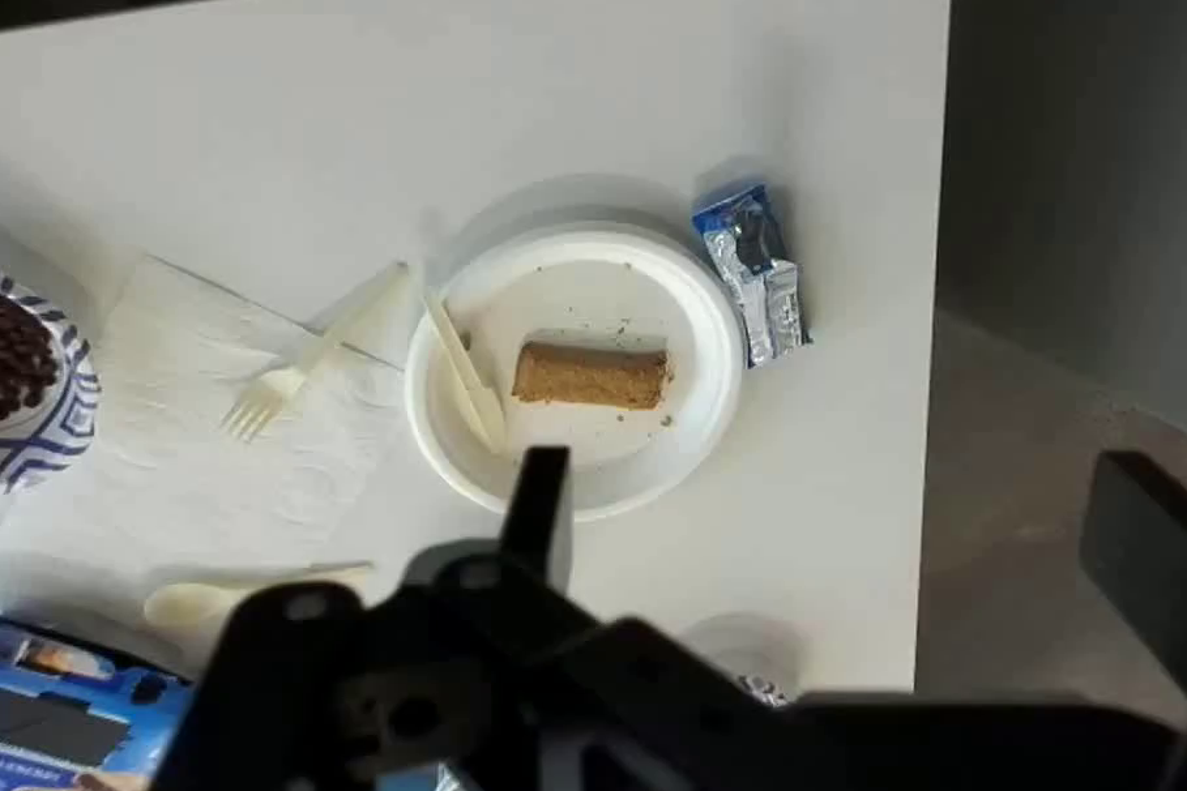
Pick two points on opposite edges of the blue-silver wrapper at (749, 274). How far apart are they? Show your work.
Actual span ≈ 4.3 cm
Edges: (725, 284), (791, 258)
Span in the image = √((791 − 725)² + (284 − 258)²) = 71 px
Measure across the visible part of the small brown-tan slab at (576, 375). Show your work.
Actual span ≈ 10.0 cm
Edges: (514, 371), (667, 381)
Span in the image = √((667 − 514)² + (381 − 371)²) = 153 px
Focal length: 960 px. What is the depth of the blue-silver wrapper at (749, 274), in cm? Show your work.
Distance from the camera = focal length × actual span / span in the image = 960 × 4.3 / 71 = 58.1 cm
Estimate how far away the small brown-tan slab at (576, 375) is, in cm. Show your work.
Distance from the camera = focal length × actual span / span in the image = 960 × 10.0 / 153 = 62.7 cm
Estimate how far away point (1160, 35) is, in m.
0.688
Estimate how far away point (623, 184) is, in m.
0.570
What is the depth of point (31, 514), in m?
0.598
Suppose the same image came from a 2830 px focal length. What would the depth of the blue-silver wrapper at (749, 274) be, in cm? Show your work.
Distance from the camera = focal length × actual span / span in the image = 2830 × 4.3 / 71 = 171.4 cm
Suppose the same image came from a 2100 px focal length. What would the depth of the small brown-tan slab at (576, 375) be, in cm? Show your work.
Distance from the camera = focal length × actual span / span in the image = 2100 × 10.0 / 153 = 137.3 cm
